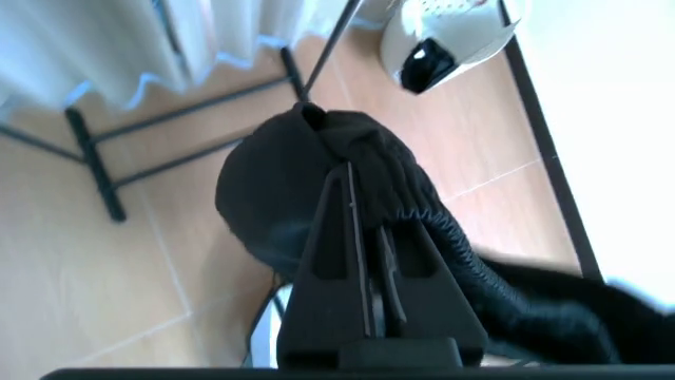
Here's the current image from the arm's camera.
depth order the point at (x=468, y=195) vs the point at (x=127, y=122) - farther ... the point at (x=468, y=195)
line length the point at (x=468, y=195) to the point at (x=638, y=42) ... 77 cm
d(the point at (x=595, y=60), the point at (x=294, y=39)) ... 114 cm
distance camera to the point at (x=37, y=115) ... 112 cm
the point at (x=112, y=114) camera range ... 118 cm
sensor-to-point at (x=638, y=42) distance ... 115 cm
